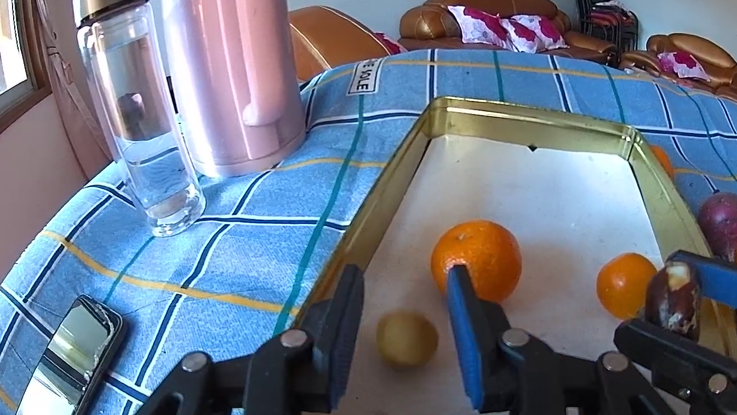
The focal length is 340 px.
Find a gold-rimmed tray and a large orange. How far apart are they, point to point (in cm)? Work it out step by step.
Gold-rimmed tray: at (392, 172), depth: about 21.1 cm
Large orange: at (476, 260), depth: about 15.2 cm
Difference in the image plane: about 6.0 cm
Depth difference = 21.1 - 15.2 = 5.9 cm
Distance = sqrt(difference in the image plane^2 + depth difference^2) = sqrt(6.0^2 + 5.9^2) = 8.4 cm
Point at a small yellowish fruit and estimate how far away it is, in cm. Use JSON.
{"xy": [408, 337], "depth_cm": 14.0}
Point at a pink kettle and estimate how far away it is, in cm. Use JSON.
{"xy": [233, 52], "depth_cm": 23.3}
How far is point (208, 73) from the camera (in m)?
0.241
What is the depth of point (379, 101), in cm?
35.7
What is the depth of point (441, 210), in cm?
23.6
